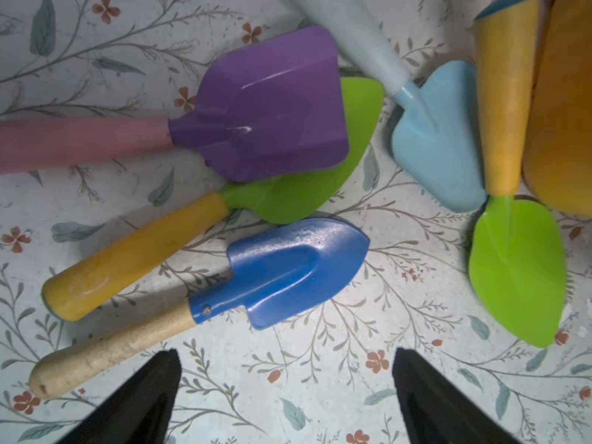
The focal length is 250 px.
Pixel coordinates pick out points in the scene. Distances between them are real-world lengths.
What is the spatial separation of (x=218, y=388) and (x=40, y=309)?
0.12 m

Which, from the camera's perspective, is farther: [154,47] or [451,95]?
[451,95]

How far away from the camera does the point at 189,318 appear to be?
0.481ft

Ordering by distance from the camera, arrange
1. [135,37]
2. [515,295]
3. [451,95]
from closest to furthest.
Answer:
[135,37] < [451,95] < [515,295]

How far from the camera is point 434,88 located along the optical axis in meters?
0.16

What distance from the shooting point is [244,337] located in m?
0.17

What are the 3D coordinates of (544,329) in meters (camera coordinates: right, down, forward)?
(0.176, 0.071, 0.187)

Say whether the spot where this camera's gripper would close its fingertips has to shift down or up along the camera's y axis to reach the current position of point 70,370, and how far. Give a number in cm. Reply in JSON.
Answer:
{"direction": "down", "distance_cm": 2.6}

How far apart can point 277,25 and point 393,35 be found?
7.4 centimetres

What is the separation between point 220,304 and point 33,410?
14.5cm

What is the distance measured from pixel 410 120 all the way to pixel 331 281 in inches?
4.35

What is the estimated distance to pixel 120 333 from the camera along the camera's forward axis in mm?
138

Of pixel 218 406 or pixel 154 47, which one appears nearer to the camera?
pixel 154 47

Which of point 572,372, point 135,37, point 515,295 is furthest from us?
point 572,372

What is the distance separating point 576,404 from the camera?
0.22 meters

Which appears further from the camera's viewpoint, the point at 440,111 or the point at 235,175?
the point at 440,111

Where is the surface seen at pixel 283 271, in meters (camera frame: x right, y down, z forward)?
(-0.009, 0.030, 0.163)

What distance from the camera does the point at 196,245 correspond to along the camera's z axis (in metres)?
0.16

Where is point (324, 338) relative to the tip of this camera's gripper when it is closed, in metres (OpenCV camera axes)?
(0.025, 0.027, 0.083)

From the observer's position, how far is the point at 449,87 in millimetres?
162

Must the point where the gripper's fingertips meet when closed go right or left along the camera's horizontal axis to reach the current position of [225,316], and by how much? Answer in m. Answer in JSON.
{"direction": "left", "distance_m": 0.043}

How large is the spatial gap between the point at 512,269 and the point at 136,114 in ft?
0.89

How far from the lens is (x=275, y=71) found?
13.6 cm

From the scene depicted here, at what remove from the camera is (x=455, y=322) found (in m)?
0.19

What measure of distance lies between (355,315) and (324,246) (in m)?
0.05

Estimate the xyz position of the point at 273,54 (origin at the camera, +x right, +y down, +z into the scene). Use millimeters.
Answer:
(-13, -85, 133)

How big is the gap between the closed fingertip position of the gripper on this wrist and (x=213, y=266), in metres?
0.09
